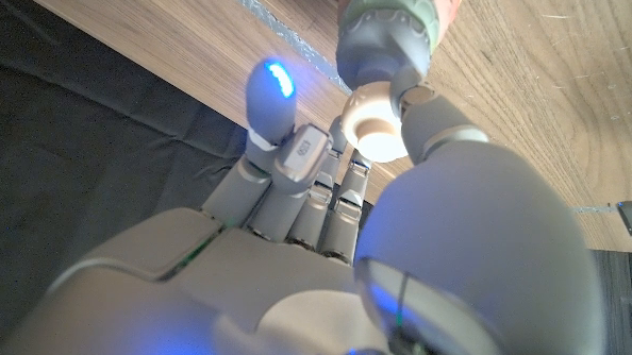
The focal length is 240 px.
Pixel (x=302, y=1) has a depth from the camera of 0.22 m.
Of pixel (x=288, y=47) and pixel (x=98, y=150), the one in front from the camera's view is pixel (x=288, y=47).
Judging by eye, pixel (x=205, y=151) is 0.45 m from the camera.
Of pixel (x=223, y=135) and pixel (x=554, y=125), the more remote from the camera is pixel (x=223, y=135).
